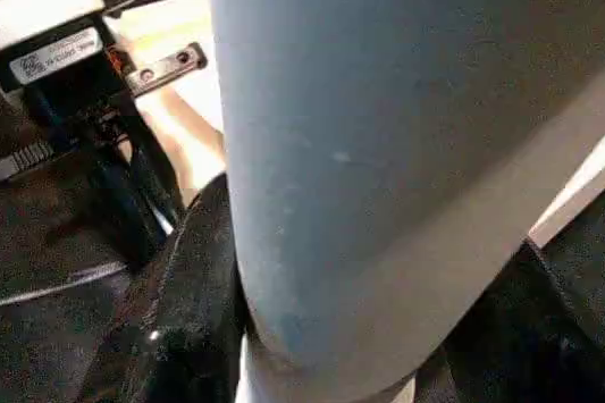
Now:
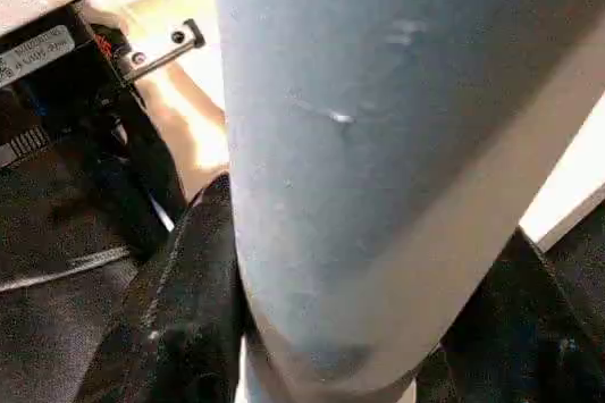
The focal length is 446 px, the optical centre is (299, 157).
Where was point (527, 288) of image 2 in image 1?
on the gripper
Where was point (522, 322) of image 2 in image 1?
on the gripper
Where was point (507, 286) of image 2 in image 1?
on the gripper
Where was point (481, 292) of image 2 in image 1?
on the gripper
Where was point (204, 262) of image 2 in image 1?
on the gripper
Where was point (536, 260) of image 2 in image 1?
on the gripper
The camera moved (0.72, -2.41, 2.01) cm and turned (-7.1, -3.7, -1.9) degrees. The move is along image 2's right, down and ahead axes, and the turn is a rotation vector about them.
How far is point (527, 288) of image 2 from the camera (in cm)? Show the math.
Match in image 1: it moves with the camera, so can't triangulate
Estimated depth ≈ 7.0 cm
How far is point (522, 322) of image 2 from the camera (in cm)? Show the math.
Match in image 1: it moves with the camera, so can't triangulate
Estimated depth ≈ 6.8 cm
